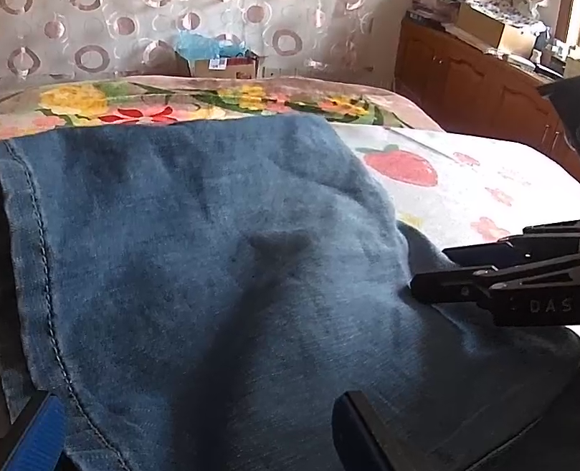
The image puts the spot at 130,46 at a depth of 1.81m.
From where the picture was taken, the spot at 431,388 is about 0.15m away.
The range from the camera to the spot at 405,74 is 2.18m.
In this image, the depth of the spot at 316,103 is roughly 1.35m.
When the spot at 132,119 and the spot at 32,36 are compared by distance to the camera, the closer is the spot at 132,119.
